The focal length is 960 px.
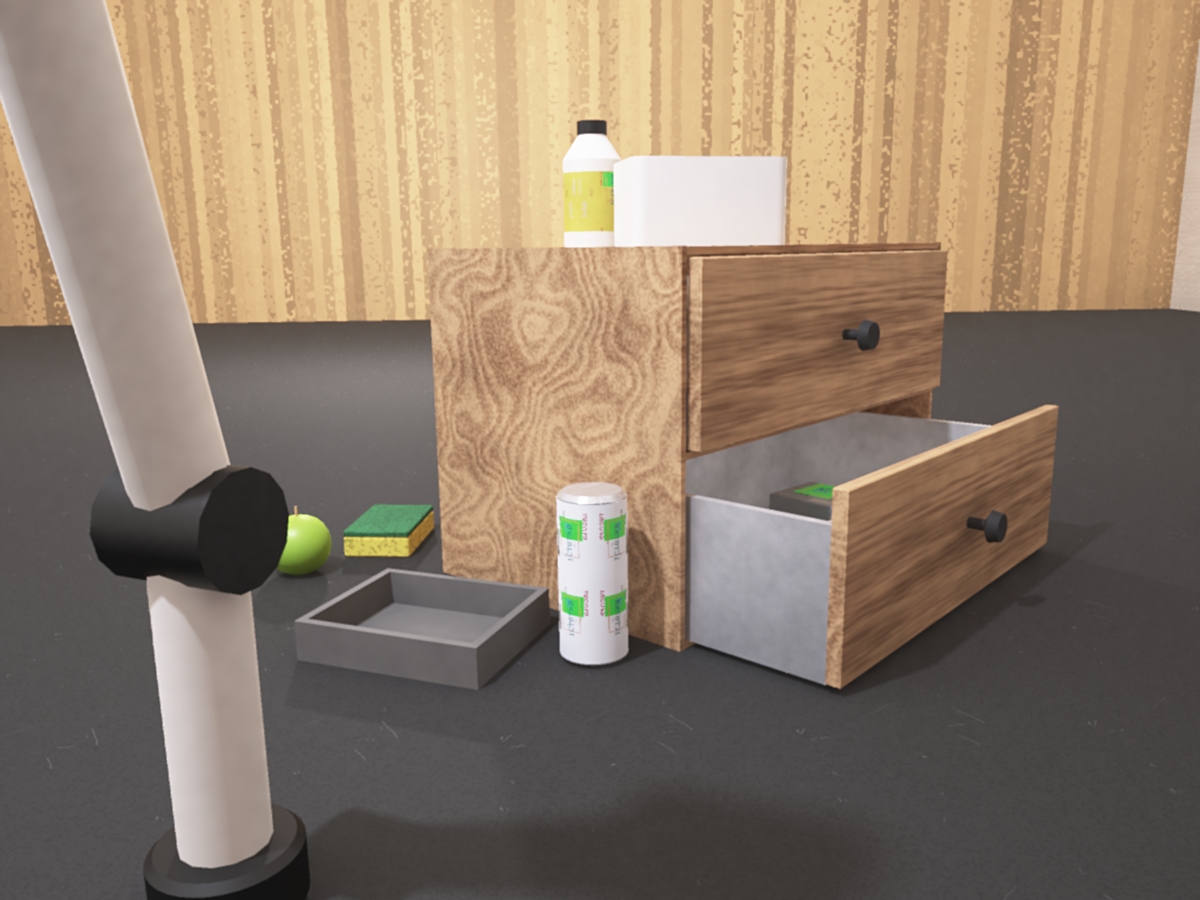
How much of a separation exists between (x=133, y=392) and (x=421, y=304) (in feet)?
13.191

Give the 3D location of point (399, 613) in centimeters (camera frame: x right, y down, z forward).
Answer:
(-17.4, 14.2, 83.1)

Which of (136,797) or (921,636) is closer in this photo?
(136,797)

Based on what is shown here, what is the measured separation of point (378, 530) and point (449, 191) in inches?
136.40

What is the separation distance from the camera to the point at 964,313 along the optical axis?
13.964 ft

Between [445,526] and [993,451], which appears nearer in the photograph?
[993,451]

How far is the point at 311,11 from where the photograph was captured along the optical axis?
4037 mm

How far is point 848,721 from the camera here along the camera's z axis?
2.096 feet

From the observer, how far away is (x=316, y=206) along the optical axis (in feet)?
13.789

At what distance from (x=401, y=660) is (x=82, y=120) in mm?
460

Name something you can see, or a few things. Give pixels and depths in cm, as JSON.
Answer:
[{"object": "tray", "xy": [429, 617], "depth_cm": 82.1}, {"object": "can", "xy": [593, 573], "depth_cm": 70.5}]

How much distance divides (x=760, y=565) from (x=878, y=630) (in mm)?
100

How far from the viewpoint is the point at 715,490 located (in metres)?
1.049

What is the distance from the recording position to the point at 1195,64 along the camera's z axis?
4178 mm

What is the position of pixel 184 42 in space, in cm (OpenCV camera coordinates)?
(-176.1, -172.7, 404.9)

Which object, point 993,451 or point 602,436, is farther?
point 993,451

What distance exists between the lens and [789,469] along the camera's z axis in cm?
116.2

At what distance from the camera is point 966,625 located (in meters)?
0.796
